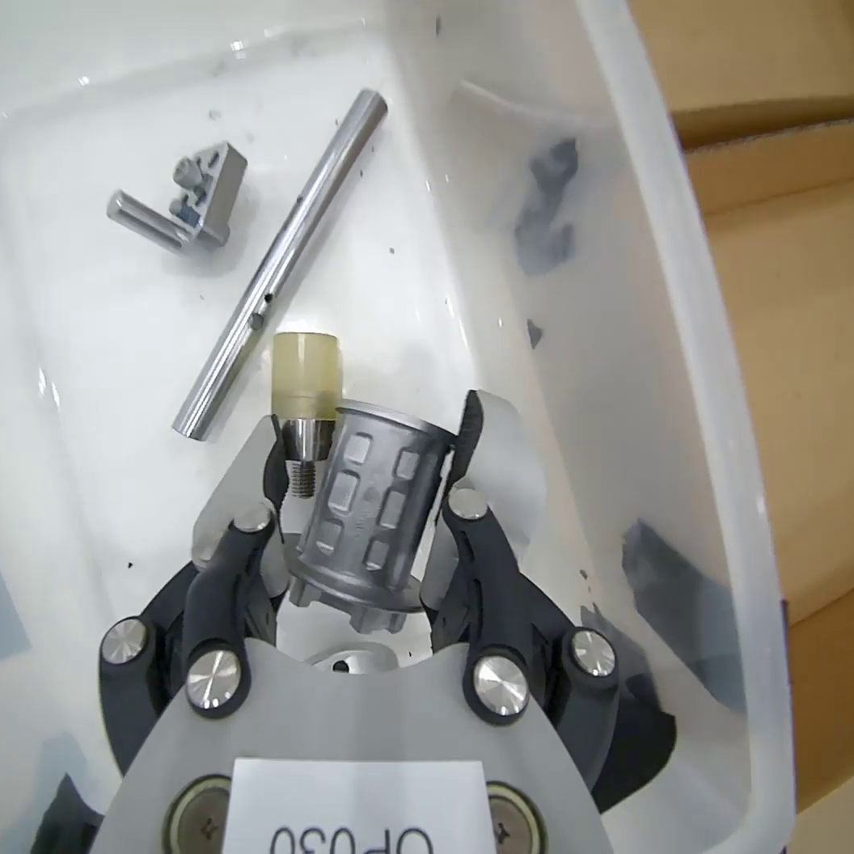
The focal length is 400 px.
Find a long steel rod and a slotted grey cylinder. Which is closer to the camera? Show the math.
Long steel rod: at (244, 327), depth ≈ 15.7 cm
Slotted grey cylinder: at (381, 481), depth ≈ 10.8 cm
Comparison: 10.8 < 15.7
Closer: slotted grey cylinder
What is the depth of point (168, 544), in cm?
15.8
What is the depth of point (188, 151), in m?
0.156
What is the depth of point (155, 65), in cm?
15.4
